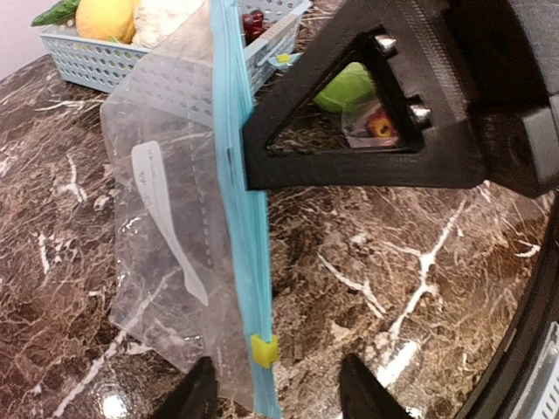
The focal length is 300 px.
In this image, the depth of point column 462, row 318 is roughly 21.1 centimetres.
Looking through the camera, point column 75, row 297 is about 19.1 centimetres away.
Relative to the camera, the light-blue basket at column 87, row 62 sits at a depth of 26.4 centimetres.
Depth-wise, point column 31, row 209 exceeds point column 247, row 261 by 11.6 centimetres.
